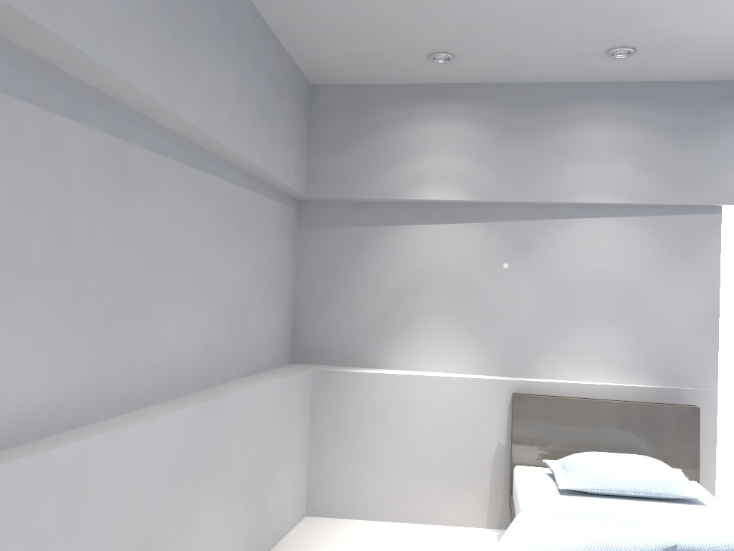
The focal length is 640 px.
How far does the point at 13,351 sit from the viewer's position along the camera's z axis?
1749 millimetres

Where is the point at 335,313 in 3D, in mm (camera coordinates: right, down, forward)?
(-207, 250, 4222)

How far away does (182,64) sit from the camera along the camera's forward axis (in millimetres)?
2352

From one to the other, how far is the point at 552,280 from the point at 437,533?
167 centimetres

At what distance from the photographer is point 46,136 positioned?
6.07 feet

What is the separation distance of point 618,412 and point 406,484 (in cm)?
132

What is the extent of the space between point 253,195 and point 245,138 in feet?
1.64

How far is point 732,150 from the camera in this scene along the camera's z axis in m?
3.79

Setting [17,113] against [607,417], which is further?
[607,417]

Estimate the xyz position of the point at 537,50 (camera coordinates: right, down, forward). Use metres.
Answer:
(0.94, -1.23, 3.48)

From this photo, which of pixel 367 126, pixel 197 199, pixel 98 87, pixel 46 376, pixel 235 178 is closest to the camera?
pixel 46 376

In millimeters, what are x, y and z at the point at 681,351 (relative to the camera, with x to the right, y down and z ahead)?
(1888, 459, 3819)

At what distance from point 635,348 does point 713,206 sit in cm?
97

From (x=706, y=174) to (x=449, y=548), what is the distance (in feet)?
8.69

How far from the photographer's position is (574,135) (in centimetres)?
393

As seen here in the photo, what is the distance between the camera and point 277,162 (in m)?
3.55

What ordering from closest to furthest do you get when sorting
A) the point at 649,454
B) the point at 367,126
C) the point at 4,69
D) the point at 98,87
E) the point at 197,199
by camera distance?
1. the point at 4,69
2. the point at 98,87
3. the point at 197,199
4. the point at 649,454
5. the point at 367,126

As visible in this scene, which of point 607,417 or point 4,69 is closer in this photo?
point 4,69

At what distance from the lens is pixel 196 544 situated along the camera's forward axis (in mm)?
2583

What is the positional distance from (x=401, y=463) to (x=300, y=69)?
2497 mm

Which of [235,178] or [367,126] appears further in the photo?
[367,126]

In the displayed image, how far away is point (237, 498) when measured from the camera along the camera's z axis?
295 centimetres

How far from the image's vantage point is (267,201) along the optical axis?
3.69m
